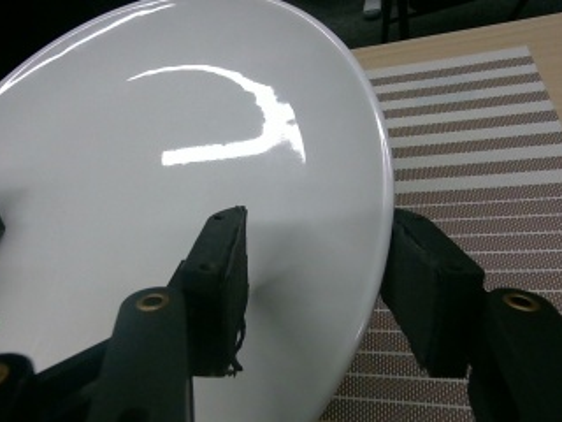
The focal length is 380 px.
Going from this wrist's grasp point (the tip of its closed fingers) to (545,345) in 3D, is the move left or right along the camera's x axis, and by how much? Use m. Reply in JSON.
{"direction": "right", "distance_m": 0.031}

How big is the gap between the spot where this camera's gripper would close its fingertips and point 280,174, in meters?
0.025

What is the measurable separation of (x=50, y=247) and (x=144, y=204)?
4.3cm

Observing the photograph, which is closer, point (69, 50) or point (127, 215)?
point (127, 215)

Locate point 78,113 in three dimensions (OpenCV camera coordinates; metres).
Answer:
(-0.091, -0.044, 0.171)

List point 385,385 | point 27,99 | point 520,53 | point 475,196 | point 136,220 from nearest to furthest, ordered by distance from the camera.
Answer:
point 136,220 → point 27,99 → point 385,385 → point 475,196 → point 520,53

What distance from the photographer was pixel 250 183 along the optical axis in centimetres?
13.3

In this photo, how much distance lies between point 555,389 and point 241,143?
0.119m

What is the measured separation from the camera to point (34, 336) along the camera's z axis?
5.17 inches

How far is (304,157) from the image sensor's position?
0.123 m

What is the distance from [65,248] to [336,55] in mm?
126

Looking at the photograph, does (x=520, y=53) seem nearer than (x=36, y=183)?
No

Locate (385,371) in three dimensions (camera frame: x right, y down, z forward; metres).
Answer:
(0.059, 0.091, 0.214)

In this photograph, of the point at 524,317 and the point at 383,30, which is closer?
the point at 524,317

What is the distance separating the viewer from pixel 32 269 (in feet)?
0.484

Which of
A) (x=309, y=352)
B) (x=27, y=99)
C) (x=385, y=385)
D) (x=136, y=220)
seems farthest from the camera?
(x=385, y=385)

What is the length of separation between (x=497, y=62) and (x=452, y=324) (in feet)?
1.095

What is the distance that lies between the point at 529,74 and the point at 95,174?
0.332 metres

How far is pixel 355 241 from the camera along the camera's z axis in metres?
0.094

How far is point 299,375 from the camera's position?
8.4 centimetres

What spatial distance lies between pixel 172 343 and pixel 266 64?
123 millimetres

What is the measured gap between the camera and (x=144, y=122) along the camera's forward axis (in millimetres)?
166

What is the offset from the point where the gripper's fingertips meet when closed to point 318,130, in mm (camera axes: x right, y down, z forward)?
(3, -32, 9)

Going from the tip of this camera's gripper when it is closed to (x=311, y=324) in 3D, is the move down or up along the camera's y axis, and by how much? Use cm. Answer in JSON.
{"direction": "down", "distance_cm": 2.0}

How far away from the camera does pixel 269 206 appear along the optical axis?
12.1 centimetres

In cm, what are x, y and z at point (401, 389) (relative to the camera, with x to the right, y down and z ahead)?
(6.6, 9.7, 20.8)

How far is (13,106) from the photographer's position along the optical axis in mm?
174
